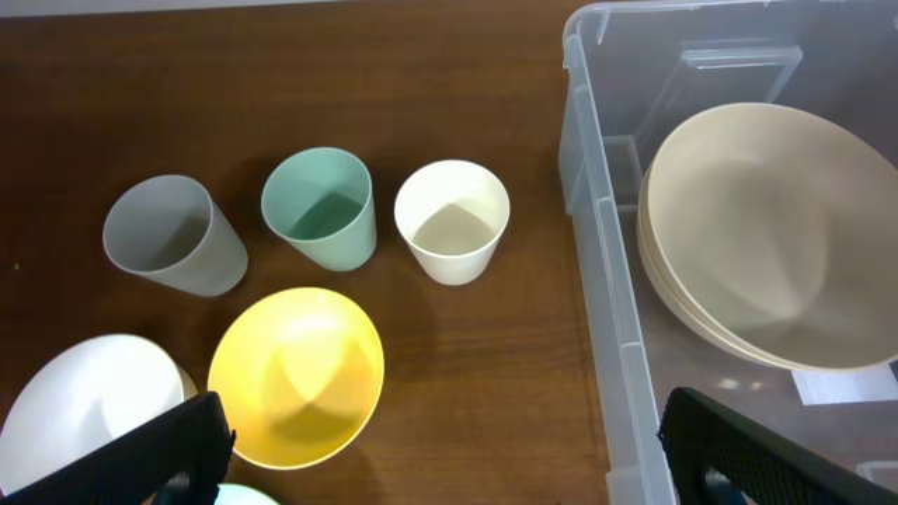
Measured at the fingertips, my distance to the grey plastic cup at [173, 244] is 13.6 inches.
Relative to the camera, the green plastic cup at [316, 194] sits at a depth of 14.5 inches.
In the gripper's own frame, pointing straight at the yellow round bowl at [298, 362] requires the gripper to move down.
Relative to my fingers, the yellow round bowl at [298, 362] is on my left.
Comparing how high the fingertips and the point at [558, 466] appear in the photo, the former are higher.
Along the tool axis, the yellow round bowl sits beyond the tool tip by 8.1 inches.
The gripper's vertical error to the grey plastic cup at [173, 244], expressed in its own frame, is 3.1 inches down.
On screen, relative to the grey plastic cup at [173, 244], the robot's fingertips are lower.
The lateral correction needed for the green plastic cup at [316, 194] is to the left.
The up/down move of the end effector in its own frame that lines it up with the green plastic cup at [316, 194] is 1.8 inches down.
